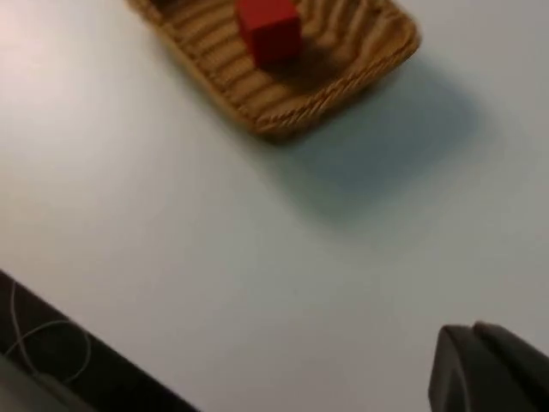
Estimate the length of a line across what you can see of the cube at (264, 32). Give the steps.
True size ≈ 6.1 cm
Edges: (240, 34), (300, 30)
Size in the image = √((300 - 240)² + (34 - 30)²) = 60 px
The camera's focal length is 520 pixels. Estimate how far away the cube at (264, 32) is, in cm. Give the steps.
Distance = focal length × true size / size in the image = 520 × 6.1 / 60 = 52.9 cm
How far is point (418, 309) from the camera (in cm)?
41.4
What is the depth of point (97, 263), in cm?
43.9
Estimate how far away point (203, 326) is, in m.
0.411
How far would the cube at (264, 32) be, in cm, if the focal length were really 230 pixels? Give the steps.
Distance = focal length × true size / size in the image = 230 × 6.1 / 60 = 23.4 cm
